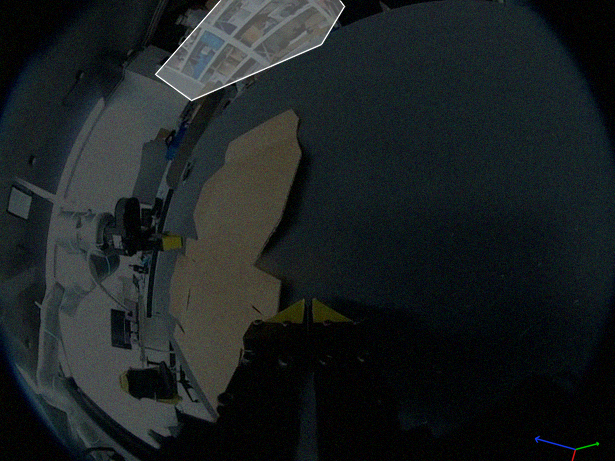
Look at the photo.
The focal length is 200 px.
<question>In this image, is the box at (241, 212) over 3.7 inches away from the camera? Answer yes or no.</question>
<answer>Yes</answer>
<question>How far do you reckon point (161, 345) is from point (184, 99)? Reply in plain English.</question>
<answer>I get 169.6 inches.</answer>
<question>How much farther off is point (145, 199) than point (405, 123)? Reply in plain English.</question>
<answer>It's 83.6 inches farther away.</answer>
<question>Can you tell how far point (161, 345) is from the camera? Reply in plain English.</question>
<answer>95.6 inches or so.</answer>
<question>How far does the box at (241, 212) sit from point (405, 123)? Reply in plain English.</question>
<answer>Around 7.5 inches, point to point.</answer>
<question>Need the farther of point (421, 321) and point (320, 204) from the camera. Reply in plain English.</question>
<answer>Point (320, 204) is the more distant one.</answer>
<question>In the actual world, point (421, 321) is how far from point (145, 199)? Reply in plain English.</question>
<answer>About 130.8 inches apart.</answer>
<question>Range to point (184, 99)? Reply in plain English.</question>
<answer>96.1 inches from the camera.</answer>
